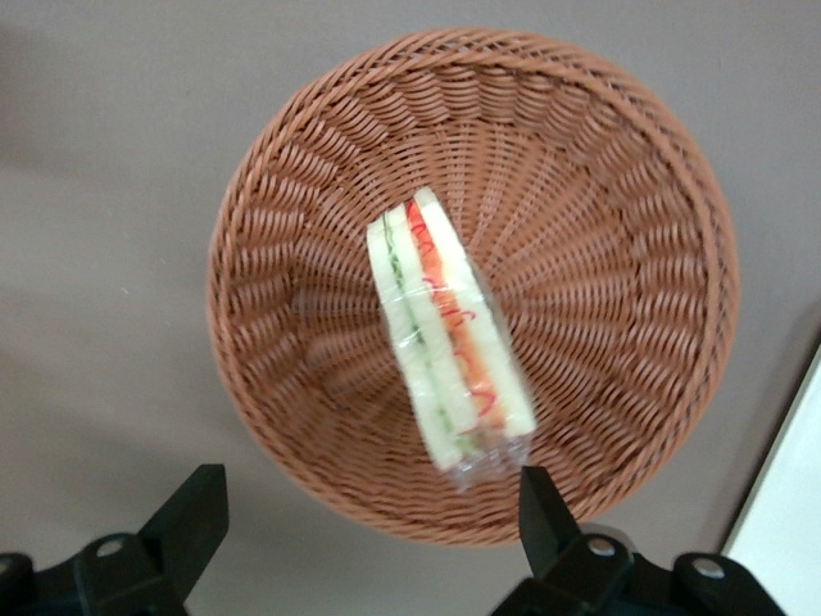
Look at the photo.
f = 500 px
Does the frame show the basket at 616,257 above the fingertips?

Yep

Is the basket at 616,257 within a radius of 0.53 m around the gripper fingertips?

Yep

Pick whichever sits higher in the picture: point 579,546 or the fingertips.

The fingertips

